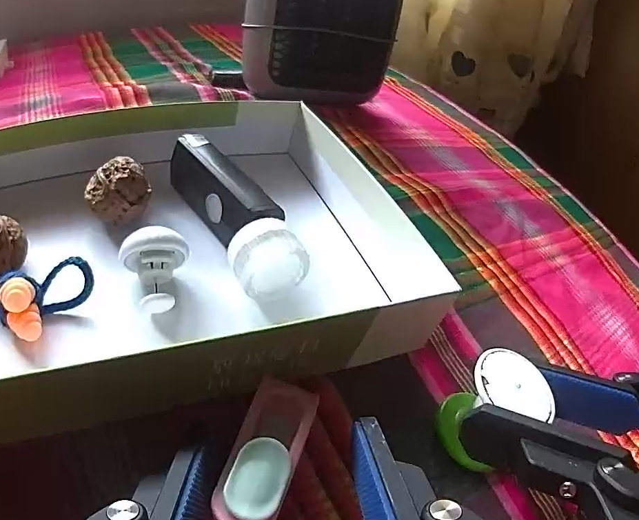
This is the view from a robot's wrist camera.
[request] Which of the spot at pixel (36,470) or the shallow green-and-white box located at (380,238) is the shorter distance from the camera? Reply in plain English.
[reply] It's the spot at pixel (36,470).
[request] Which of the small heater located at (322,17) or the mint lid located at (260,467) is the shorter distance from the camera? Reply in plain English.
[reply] It's the mint lid.
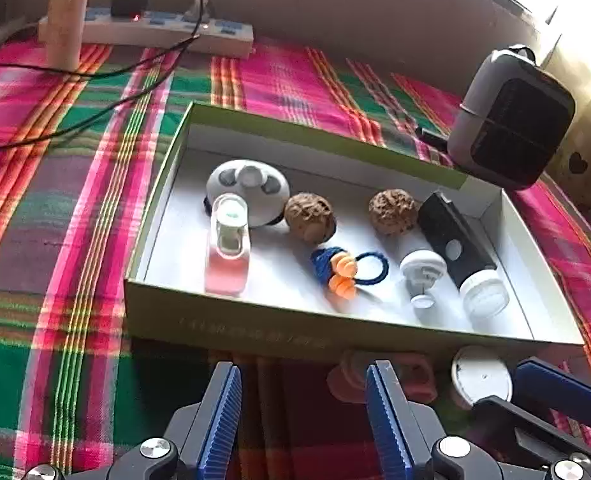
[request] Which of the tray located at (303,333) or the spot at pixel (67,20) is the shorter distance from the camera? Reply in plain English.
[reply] It's the tray located at (303,333).
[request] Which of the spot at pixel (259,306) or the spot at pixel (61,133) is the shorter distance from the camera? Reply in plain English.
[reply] It's the spot at pixel (259,306).
